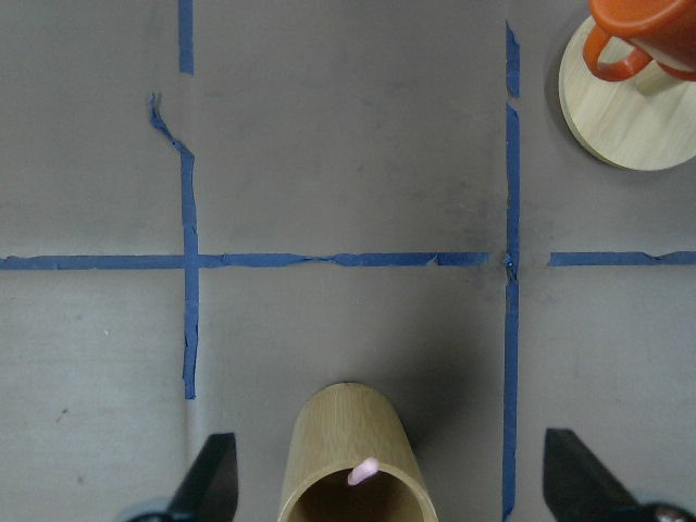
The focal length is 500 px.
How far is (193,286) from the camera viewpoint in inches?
14.41

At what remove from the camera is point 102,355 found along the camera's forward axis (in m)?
0.366

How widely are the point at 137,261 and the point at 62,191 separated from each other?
7.2 cm

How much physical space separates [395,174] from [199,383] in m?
0.210

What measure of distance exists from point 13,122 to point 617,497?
41.6 cm

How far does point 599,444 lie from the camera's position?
38.2cm

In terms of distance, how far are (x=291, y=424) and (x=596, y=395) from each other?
0.757 feet

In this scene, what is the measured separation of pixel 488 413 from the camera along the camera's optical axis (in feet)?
1.240

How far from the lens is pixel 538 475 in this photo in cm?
38.2

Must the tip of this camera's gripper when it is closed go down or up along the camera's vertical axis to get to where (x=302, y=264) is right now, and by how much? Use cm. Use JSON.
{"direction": "up", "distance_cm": 5.5}

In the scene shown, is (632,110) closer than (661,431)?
Yes

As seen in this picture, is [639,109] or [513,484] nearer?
[639,109]

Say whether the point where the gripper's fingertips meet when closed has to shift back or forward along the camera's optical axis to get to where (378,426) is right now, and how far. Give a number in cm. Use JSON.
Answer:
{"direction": "forward", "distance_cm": 13.9}

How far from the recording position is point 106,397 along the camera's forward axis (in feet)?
1.208

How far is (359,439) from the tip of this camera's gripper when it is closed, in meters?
0.120

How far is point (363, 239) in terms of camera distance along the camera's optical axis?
368 mm

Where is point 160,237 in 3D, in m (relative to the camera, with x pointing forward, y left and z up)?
(0.363, 0.140, 0.014)

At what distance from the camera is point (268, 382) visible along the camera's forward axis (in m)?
0.371

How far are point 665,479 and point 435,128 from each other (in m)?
0.322

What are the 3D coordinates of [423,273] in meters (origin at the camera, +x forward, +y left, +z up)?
(0.371, -0.051, -0.012)

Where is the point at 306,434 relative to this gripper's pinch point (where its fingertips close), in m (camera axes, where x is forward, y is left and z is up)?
(0.148, 0.040, -0.048)

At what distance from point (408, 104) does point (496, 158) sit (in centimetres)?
7.5

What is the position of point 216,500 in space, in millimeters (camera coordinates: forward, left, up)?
(124, 34, -60)

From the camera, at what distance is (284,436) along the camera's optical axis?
14.72 inches

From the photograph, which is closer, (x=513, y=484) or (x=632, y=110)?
(x=632, y=110)
